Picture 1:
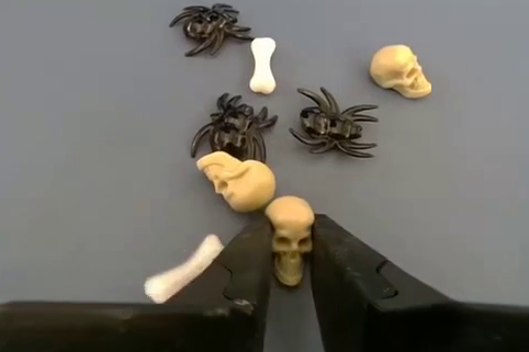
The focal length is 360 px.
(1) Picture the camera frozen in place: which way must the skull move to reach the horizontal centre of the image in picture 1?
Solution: left
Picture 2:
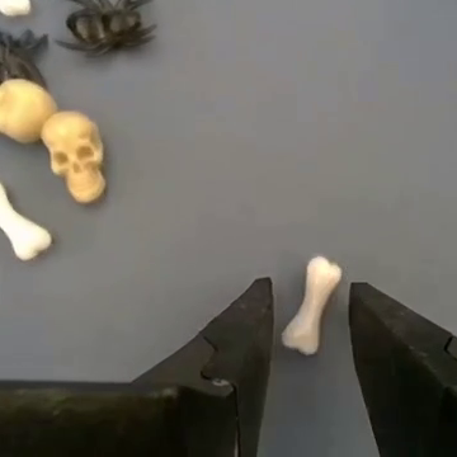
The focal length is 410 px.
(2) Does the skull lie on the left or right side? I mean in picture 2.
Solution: left
